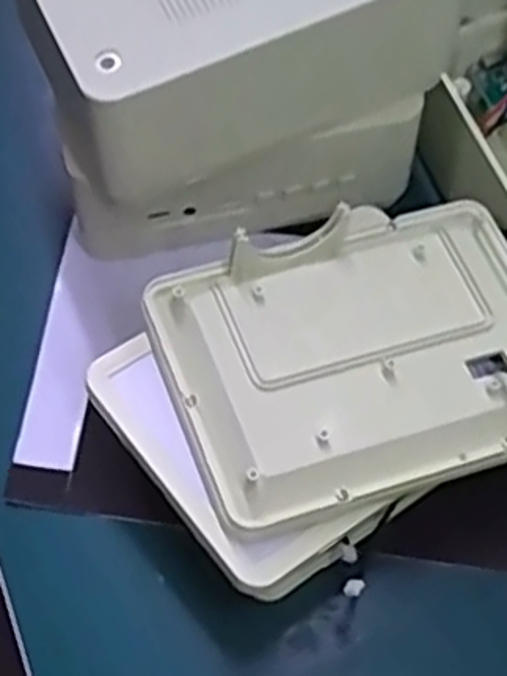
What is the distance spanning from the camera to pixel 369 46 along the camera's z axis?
0.337 metres

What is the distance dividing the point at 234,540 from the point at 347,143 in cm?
16.3

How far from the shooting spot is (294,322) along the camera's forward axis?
1.063 ft

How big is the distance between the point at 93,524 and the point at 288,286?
119 mm

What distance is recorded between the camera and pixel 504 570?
344 mm

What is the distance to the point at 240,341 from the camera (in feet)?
1.036

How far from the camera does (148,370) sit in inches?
12.80

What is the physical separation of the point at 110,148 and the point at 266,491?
129 millimetres

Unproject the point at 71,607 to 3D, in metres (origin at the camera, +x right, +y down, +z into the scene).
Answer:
(-0.072, 0.107, 0.357)

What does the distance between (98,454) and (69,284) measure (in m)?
0.081

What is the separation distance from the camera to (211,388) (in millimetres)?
307

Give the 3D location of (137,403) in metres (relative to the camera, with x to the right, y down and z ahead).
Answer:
(-0.040, 0.023, 0.319)

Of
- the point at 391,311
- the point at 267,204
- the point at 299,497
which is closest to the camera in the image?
the point at 299,497

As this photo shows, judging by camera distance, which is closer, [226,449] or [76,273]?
[226,449]

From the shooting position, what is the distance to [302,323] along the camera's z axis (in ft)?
1.062

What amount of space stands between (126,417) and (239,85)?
0.376 ft

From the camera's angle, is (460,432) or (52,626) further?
(52,626)

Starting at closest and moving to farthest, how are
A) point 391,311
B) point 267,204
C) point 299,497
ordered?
point 299,497 < point 391,311 < point 267,204

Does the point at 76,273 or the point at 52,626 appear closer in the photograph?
the point at 52,626

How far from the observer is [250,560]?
0.292 meters

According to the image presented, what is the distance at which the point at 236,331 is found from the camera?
317mm

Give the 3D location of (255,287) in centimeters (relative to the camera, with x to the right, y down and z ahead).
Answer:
(0.0, -1.7, 32.9)
